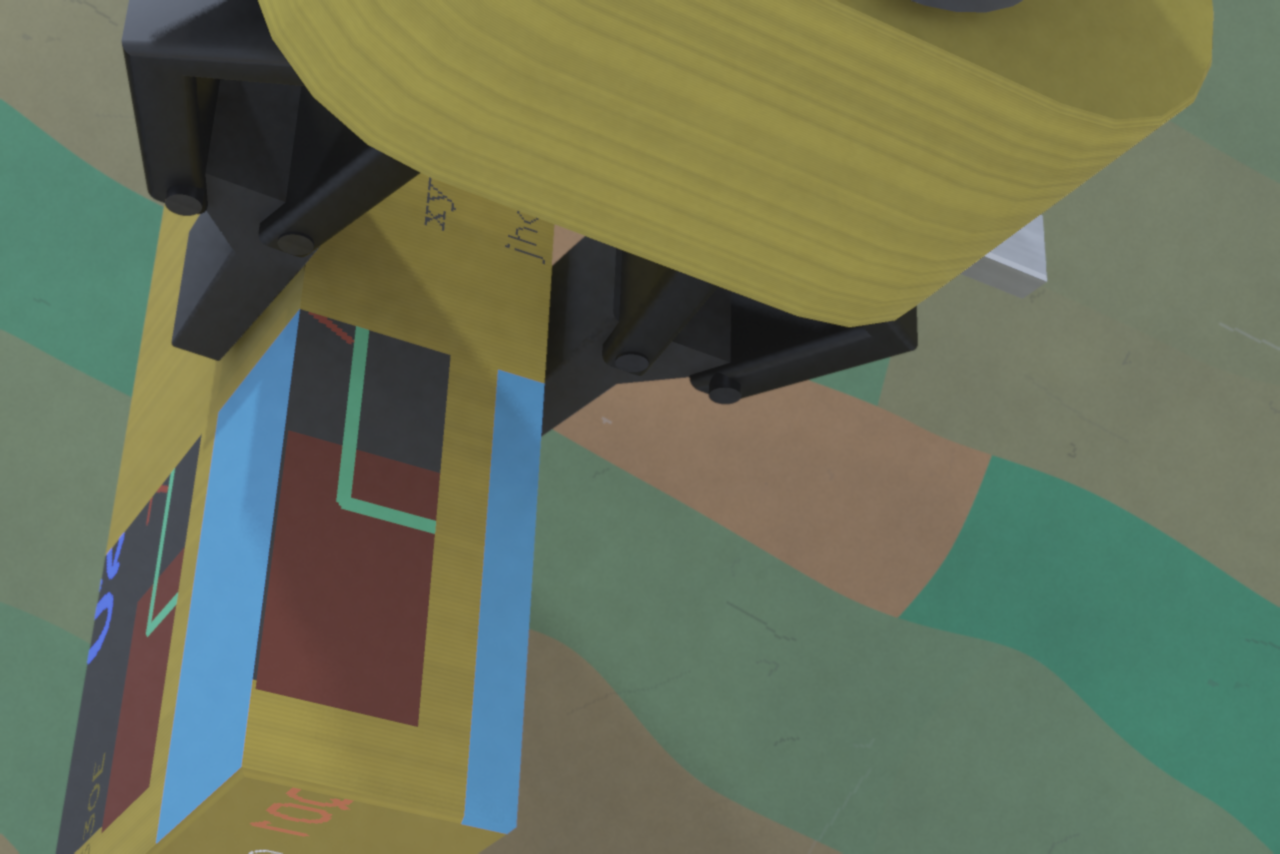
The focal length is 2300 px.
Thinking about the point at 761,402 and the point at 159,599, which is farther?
the point at 761,402

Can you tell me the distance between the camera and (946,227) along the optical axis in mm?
259

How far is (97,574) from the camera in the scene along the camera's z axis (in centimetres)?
45.6

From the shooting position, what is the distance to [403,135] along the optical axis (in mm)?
248

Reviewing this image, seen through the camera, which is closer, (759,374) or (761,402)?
(759,374)

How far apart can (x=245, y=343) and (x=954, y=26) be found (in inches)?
4.81

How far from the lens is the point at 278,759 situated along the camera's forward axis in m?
0.267

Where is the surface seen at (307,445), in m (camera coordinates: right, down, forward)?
(-0.041, 0.002, 0.287)

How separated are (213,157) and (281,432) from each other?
0.035 m

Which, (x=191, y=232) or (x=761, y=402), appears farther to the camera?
(x=761, y=402)

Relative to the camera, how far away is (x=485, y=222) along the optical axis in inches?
12.48

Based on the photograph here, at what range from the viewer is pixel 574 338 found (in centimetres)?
31.6

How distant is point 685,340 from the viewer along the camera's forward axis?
12.31 inches

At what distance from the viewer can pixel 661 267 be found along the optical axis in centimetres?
29.5

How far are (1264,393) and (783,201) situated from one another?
0.238m

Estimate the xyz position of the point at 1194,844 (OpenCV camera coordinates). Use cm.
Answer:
(10.7, 8.1, 44.5)

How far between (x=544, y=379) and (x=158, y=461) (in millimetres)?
69

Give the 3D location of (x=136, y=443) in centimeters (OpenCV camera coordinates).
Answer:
(-7.9, 0.3, 36.1)

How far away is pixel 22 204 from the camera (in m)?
0.473

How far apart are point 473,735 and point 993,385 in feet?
0.691

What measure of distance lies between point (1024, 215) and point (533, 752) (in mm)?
216
